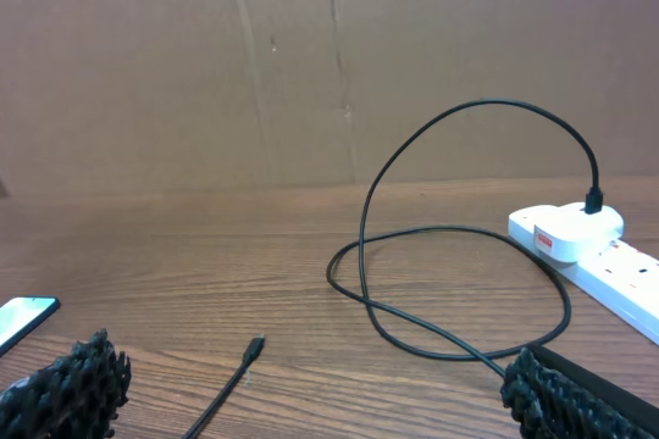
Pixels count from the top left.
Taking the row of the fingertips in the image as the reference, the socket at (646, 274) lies above it.
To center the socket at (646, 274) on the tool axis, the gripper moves 259 millimetres right and 104 millimetres down.
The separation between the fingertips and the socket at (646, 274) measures 344 millimetres.
